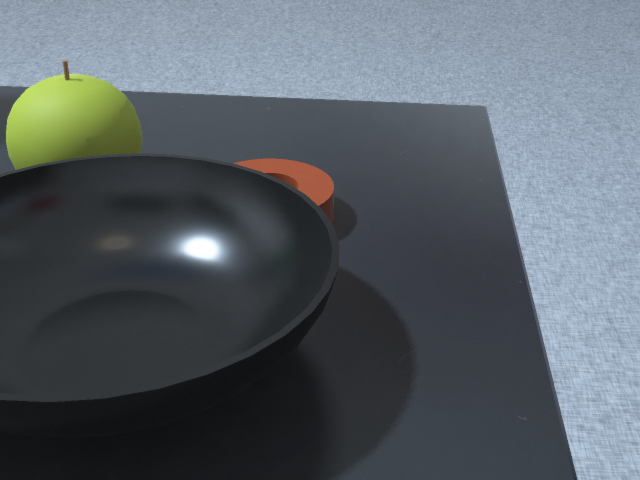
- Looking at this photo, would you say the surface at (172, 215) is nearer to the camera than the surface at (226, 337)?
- no
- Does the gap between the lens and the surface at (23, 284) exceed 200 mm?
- yes
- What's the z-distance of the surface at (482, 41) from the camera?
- approximately 3642 mm
